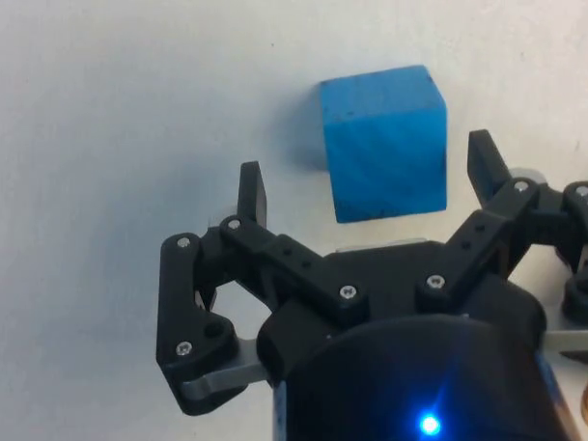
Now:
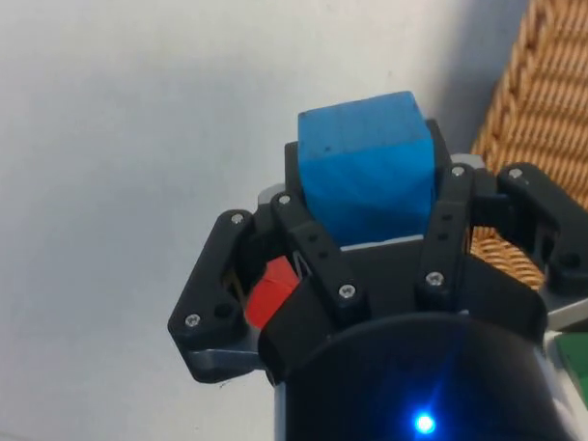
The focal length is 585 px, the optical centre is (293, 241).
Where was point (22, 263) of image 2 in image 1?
[69, 313]
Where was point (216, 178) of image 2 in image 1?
[328, 242]
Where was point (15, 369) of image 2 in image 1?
[36, 426]
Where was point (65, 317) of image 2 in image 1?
[107, 378]
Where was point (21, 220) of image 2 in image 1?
[78, 264]
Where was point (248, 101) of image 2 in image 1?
hidden
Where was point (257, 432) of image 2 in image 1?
out of view
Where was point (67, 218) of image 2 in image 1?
[134, 268]
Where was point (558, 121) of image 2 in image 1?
out of view
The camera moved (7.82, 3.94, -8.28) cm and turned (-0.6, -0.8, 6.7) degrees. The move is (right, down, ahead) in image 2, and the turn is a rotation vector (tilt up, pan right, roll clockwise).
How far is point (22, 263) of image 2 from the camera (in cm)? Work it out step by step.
Match in image 1: (69, 313)
Lens distortion: small
With the camera's turn undone = (69, 313) rotated by (0.6, 0.8, -6.7) degrees = (88, 331)
Shift in y = 331 - 263 = 68 px
Pixels from centre = 331 - 241 = 90 px
Depth = (focal length * move down - pixels from centre * move ahead) / shift = (585 * 3.94 - 90 * (-8.28)) / 68 = (2304.9 - (-745.2)) / 68 = 3050.1 / 68 = 44.9 cm
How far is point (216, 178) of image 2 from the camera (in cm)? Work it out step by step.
Match in image 1: (328, 242)
Lens distortion: small
With the camera's turn undone = (328, 242) rotated by (0.6, 0.8, -6.7) degrees = (336, 231)
Shift in x = 336 - 216 = 120 px
Pixels from centre = 336 - 293 = 43 px
Depth = (focal length * move right - pixels from centre * move ahead) / shift = (585 * 7.82 - 43 * (-8.28)) / 120 = (4574.7 - (-356.04)) / 120 = 4930.74 / 120 = 41.1 cm
